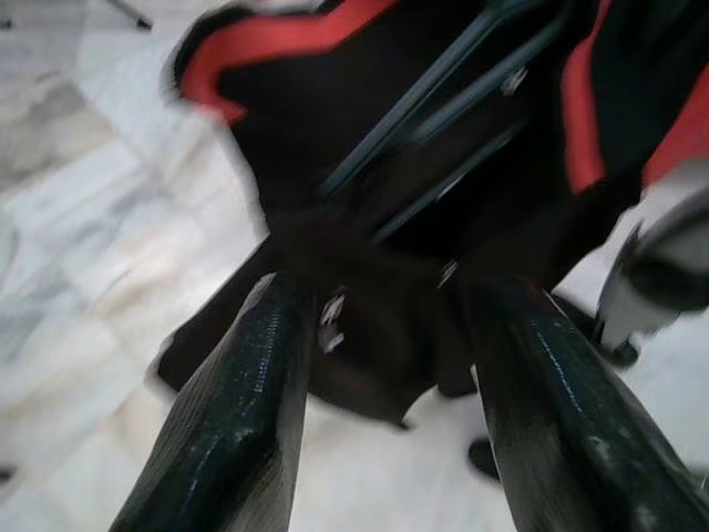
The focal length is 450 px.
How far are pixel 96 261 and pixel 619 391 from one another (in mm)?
1023

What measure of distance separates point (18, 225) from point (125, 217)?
0.244 metres

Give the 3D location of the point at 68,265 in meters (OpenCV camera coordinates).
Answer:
(-0.590, 0.004, 0.916)

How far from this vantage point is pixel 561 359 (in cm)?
6.4

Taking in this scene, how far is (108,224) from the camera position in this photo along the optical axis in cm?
93.7

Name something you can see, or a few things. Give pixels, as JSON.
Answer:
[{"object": "sleeve", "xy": [376, 331]}]

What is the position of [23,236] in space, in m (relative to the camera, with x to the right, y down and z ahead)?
(-0.705, -0.057, 0.949)

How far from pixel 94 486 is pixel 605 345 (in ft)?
2.840

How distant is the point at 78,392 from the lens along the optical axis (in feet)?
2.745

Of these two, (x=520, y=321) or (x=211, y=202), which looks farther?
(x=211, y=202)

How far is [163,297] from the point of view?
87.4 centimetres

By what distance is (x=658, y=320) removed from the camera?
445 mm

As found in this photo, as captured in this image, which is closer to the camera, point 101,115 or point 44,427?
point 44,427

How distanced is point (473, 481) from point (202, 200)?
29.04 inches

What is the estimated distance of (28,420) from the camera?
834 mm

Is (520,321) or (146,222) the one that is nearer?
(520,321)

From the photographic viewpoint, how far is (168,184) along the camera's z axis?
3.132 feet

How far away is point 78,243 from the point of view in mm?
931
